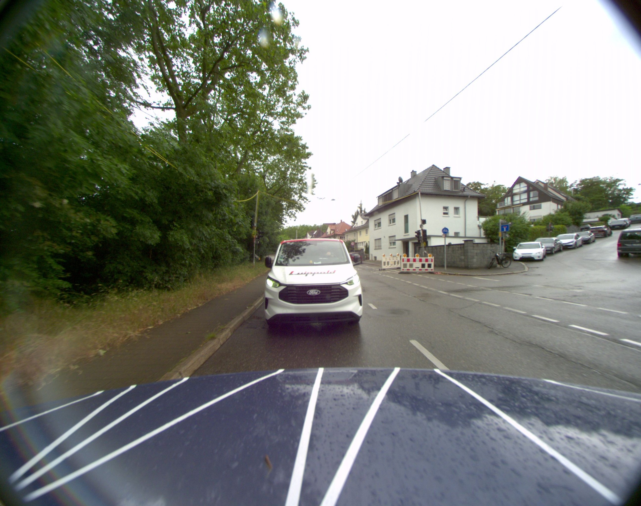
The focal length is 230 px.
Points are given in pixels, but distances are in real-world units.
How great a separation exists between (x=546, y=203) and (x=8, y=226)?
69890 millimetres

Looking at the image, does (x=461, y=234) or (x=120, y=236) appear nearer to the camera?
(x=120, y=236)

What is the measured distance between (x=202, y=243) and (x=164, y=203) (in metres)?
1.56

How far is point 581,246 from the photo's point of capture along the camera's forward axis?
24438 millimetres

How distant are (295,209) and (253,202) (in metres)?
13.7

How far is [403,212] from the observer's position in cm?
2702

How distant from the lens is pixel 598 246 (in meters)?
23.5

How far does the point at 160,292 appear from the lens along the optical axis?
7501 mm

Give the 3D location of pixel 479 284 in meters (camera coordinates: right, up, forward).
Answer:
(7.20, -1.29, 10.26)

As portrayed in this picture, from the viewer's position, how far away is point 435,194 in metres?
24.3

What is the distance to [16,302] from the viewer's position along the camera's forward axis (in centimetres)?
325

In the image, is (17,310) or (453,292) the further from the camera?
(453,292)

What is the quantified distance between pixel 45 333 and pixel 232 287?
568cm

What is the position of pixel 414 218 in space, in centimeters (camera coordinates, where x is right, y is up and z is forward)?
(1027, 411, 2488)

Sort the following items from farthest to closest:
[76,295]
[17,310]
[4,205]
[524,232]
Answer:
[524,232], [76,295], [17,310], [4,205]

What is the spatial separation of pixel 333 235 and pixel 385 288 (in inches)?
2605

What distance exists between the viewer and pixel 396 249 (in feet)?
94.3

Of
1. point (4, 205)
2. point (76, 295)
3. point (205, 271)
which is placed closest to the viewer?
point (4, 205)

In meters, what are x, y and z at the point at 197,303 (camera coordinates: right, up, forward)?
(-3.53, -1.37, 6.39)

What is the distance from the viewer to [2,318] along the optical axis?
137 inches

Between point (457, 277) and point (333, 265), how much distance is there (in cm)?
1112

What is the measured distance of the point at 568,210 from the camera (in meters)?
35.7
